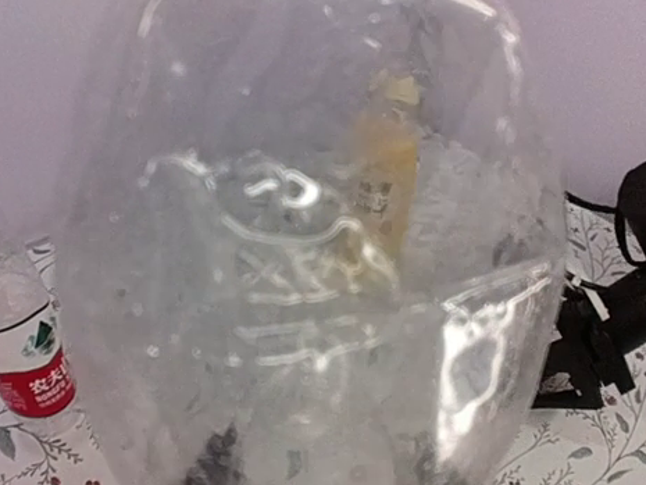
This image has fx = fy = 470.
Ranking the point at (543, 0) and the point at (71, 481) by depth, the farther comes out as the point at (543, 0).
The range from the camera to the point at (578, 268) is 53.2 cm.
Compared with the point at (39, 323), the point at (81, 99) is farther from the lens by 21.3 cm.
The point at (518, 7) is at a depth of 65.9 cm.
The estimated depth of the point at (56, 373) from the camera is 28.7 cm.
